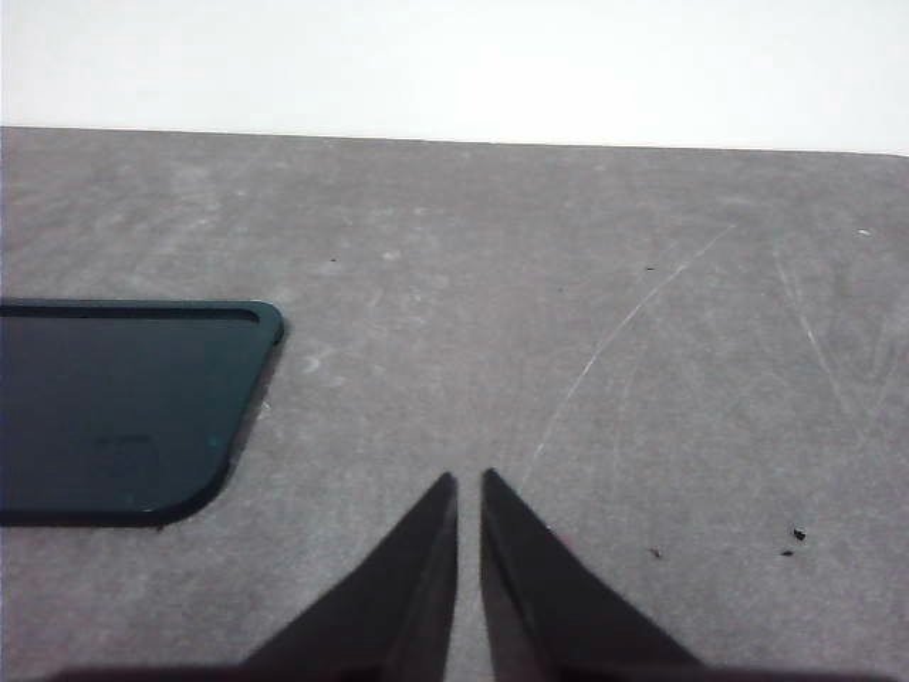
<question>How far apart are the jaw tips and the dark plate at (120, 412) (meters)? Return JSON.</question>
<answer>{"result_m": 0.244}</answer>
